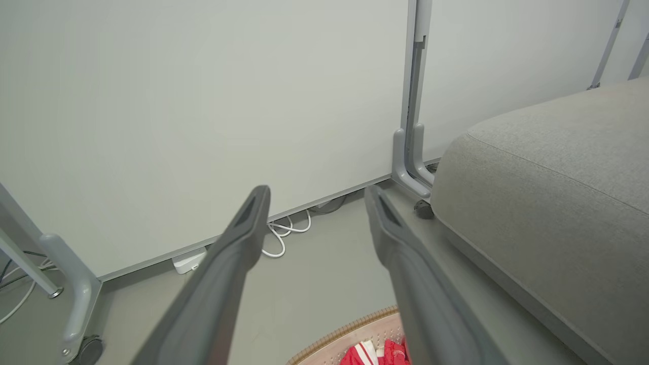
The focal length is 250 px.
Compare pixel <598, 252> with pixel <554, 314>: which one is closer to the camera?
Pixel <598, 252>.
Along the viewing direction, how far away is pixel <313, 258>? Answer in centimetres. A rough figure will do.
70 centimeters.
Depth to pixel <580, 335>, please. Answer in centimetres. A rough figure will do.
36 centimeters.
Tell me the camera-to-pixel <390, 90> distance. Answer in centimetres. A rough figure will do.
72 centimeters.
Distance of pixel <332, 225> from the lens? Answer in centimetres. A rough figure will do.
81 centimeters.
